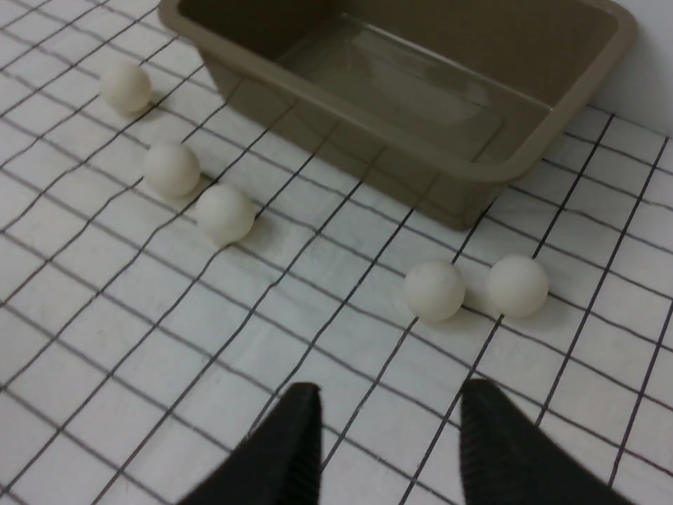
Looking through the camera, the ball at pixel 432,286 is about 39 cm away.
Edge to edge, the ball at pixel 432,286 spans 4 cm.
